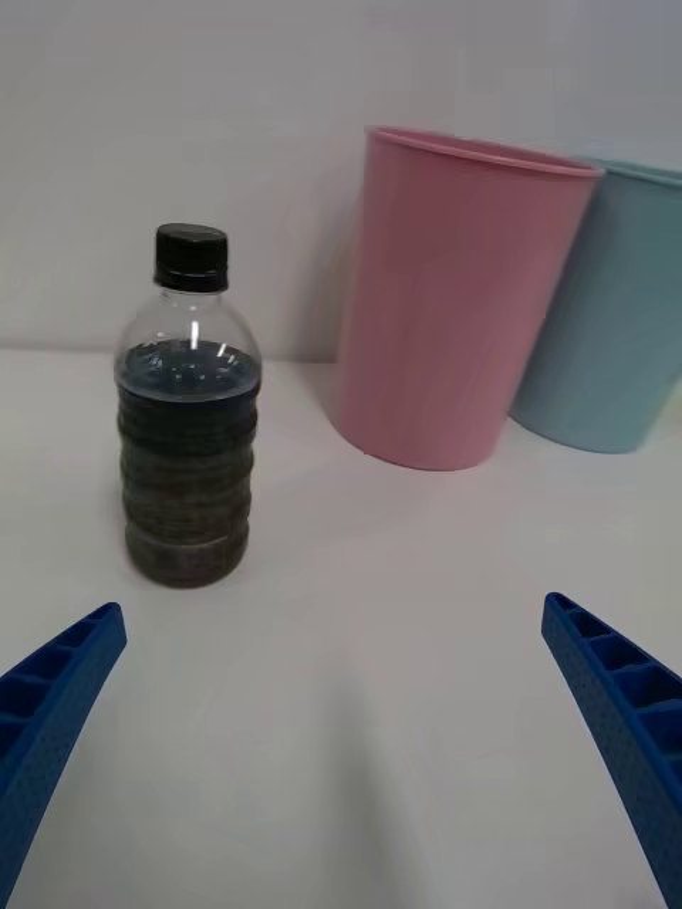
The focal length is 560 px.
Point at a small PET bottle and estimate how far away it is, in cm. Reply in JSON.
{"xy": [189, 414], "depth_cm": 24.4}
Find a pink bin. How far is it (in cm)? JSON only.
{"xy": [453, 298], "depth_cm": 36.2}
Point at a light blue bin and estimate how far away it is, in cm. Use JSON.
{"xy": [613, 313], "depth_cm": 43.3}
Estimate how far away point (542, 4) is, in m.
0.436
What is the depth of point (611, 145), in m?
0.504
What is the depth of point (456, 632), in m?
0.296
